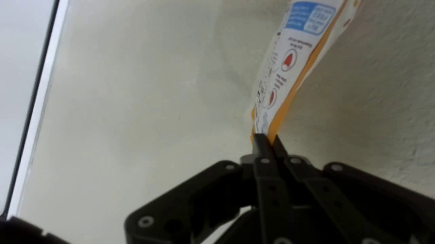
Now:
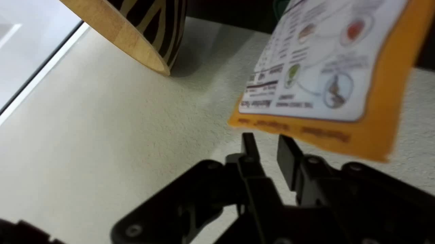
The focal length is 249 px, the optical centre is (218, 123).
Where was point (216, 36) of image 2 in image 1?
out of view
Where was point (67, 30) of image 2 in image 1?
out of view
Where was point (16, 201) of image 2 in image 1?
[120, 133]
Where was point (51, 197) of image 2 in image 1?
[164, 108]
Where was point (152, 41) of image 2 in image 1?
out of view
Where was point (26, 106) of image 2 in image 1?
[67, 45]
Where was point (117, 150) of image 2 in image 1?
[234, 14]
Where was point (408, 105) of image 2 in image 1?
out of view
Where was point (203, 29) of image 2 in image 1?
out of view
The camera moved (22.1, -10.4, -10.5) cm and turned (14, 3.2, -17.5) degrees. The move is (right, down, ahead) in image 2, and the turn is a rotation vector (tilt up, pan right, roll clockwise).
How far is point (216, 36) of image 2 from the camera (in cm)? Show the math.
Same point in image 1: out of view, so can't triangulate
Depth ≈ 48.8 cm
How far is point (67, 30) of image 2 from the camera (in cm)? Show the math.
Same point in image 1: out of view, so can't triangulate
Depth ≈ 86.2 cm
